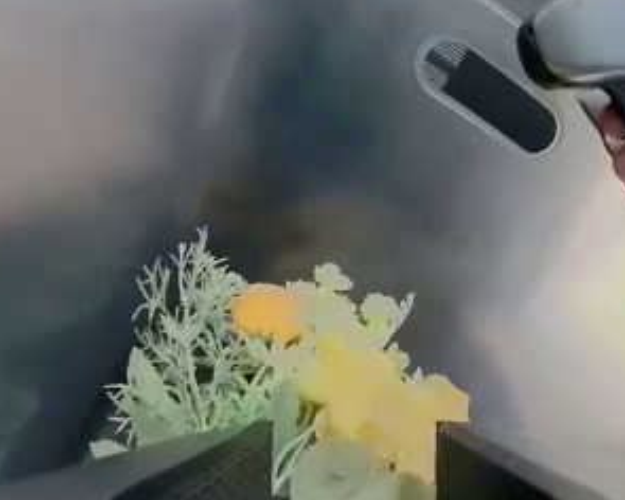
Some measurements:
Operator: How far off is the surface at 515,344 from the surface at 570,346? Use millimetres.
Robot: ~71mm
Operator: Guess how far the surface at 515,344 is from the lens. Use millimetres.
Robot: Roughly 299mm.
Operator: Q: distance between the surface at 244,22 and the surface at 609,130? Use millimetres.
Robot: Just about 277mm.
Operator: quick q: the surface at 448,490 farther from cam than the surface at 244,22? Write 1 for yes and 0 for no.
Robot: 0
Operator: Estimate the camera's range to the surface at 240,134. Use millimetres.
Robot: Depth: 292mm.
